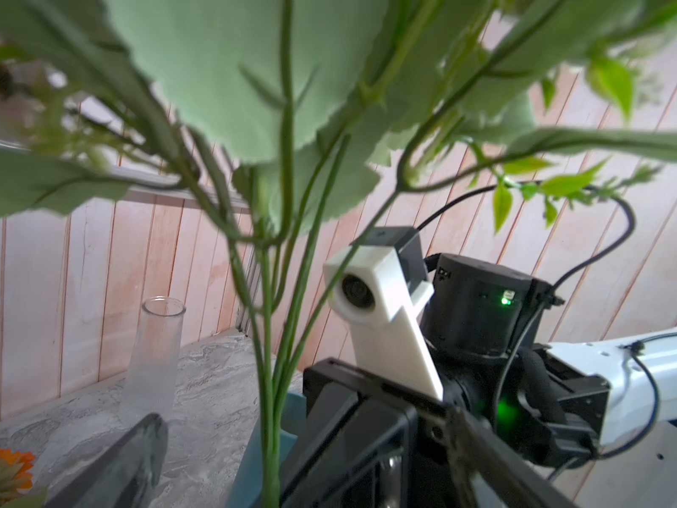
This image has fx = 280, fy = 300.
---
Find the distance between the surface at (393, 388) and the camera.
15.7 cm
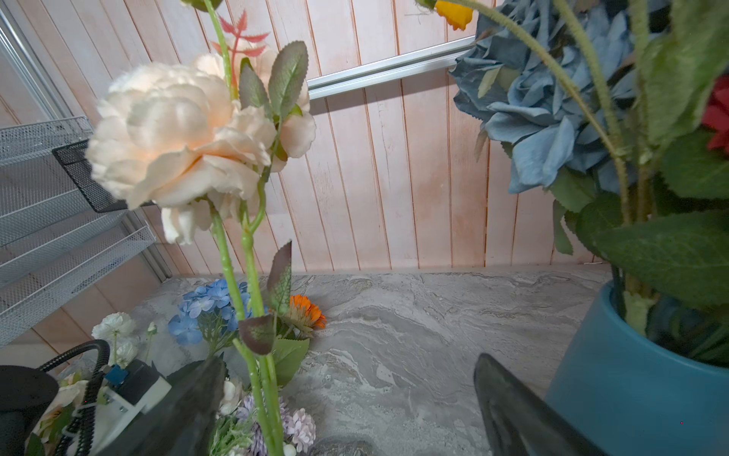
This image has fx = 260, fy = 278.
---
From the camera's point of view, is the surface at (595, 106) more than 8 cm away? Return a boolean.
True
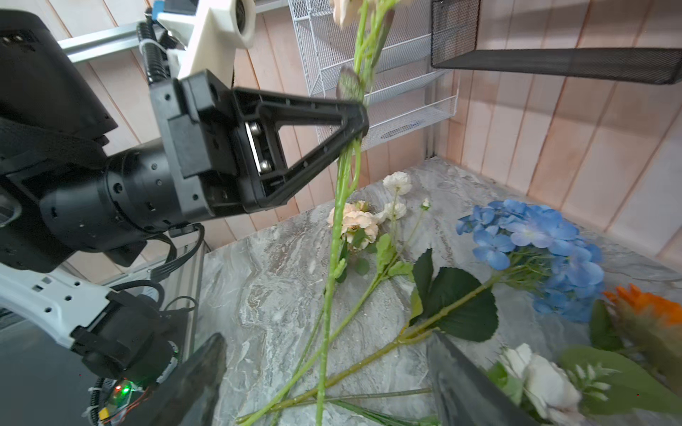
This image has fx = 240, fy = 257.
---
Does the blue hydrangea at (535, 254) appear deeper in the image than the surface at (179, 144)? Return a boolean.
True
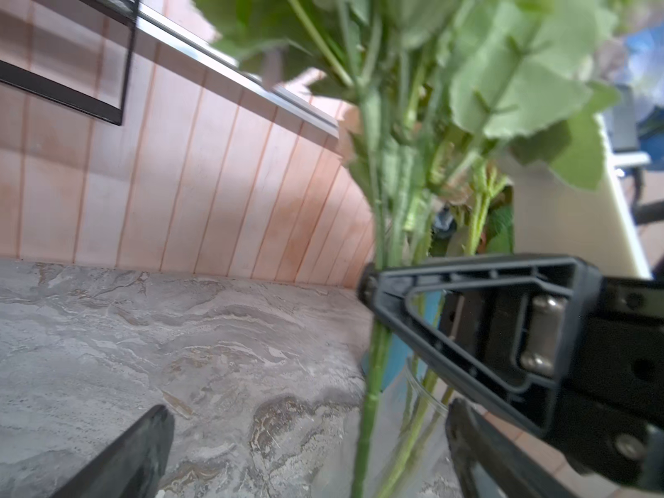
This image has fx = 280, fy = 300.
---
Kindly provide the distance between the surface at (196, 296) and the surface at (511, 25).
54.3 cm
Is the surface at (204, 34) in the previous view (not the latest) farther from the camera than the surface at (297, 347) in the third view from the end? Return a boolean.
False
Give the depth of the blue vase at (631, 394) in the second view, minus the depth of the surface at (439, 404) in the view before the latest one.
6.5 cm
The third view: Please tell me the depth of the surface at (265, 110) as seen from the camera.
14.0 cm
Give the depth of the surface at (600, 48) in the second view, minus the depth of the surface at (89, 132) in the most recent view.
-28.7 cm
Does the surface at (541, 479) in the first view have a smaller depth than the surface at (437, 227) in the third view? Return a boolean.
True
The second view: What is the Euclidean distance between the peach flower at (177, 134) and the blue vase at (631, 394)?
27.1 cm
